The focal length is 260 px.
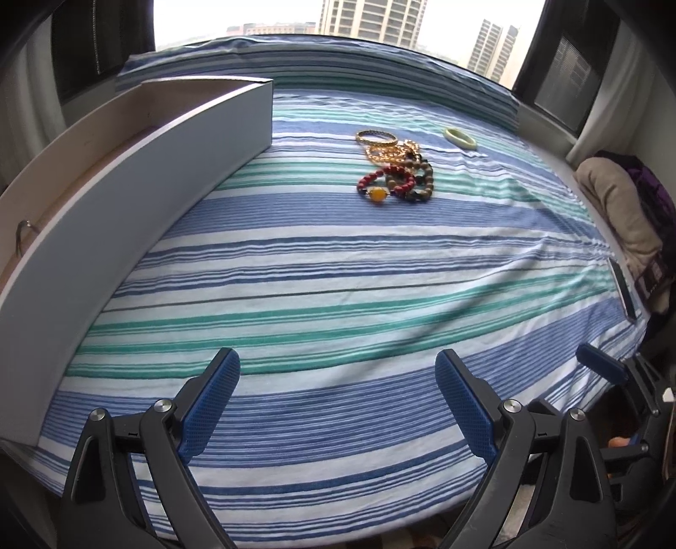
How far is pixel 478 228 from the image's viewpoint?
29.0cm

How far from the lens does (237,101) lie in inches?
8.49

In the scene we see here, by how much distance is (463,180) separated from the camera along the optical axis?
0.349 metres

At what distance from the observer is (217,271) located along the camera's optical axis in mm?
210

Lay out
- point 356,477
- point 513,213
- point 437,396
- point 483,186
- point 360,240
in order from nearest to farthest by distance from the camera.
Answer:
point 356,477
point 437,396
point 360,240
point 513,213
point 483,186

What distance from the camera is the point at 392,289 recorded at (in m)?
0.224

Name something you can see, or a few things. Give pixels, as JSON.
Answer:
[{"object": "bracelets", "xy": [395, 167]}]

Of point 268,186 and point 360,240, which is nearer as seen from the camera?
point 360,240

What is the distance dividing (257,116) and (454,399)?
1.088 feet

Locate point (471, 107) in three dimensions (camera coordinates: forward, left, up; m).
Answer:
(0.572, -0.403, 0.512)

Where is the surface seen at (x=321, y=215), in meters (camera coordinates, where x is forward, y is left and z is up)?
(0.262, 0.014, 0.066)

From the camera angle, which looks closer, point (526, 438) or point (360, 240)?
point (526, 438)

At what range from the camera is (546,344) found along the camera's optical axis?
21.2 cm

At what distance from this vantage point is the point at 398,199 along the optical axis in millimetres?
294

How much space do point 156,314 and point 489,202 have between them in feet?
1.426

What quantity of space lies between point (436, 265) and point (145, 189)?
28.3cm

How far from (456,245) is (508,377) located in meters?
0.151

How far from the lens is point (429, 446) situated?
0.154m
